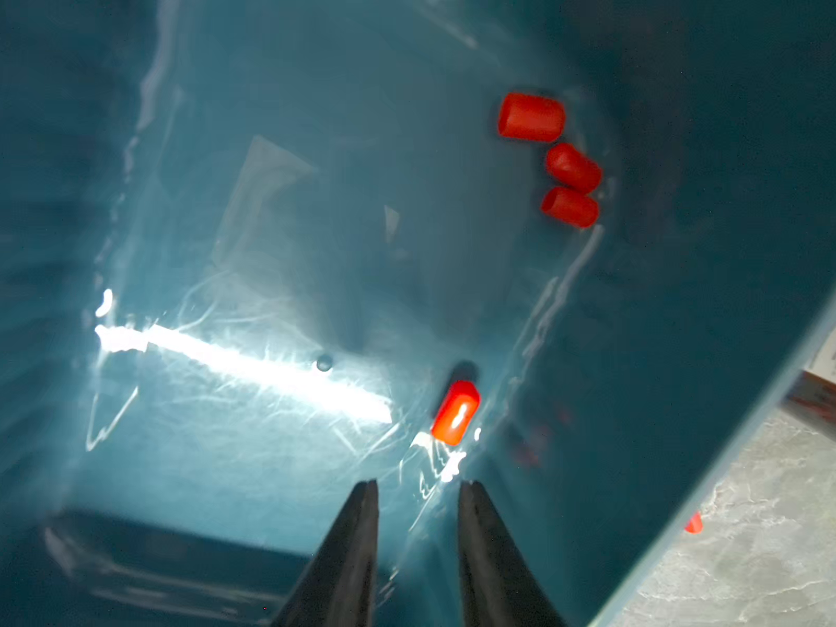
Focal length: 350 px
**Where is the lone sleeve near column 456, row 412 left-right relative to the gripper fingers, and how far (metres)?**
right by 0.014 metres

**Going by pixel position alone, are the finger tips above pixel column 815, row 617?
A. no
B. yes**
B

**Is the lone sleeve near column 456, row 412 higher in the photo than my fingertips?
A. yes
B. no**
A

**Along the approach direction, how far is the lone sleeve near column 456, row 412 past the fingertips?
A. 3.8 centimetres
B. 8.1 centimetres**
A

